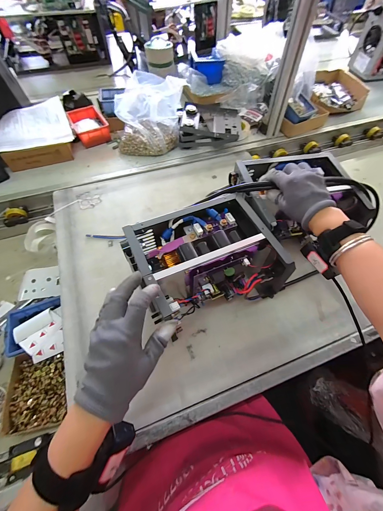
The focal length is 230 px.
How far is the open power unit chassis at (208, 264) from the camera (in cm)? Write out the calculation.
Endpoints: (152, 309), (295, 264)
Physical size ~ 28.5 cm
Size in the image = sqrt((295 - 152)**2 + (309 - 264)**2) = 150 px
Distance = focal length * physical size / size in the image = 230 * 28.5 / 150 = 43.7 cm
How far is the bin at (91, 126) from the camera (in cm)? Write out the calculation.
Endpoints: (84, 107), (96, 146)
Physical size ~ 13.2 cm
Size in the image = sqrt((96 - 84)**2 + (146 - 107)**2) = 41 px
Distance = focal length * physical size / size in the image = 230 * 13.2 / 41 = 74.0 cm
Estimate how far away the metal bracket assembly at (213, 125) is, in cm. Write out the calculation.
Endpoints: (179, 125), (241, 125)
Physical size ~ 20.5 cm
Size in the image = 241 - 179 = 62 px
Distance = focal length * physical size / size in the image = 230 * 20.5 / 62 = 76.0 cm
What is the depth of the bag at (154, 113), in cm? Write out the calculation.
Endpoints: (148, 72), (148, 156)
Physical size ~ 24.0 cm
Size in the image = 156 - 72 = 84 px
Distance = focal length * physical size / size in the image = 230 * 24.0 / 84 = 65.7 cm
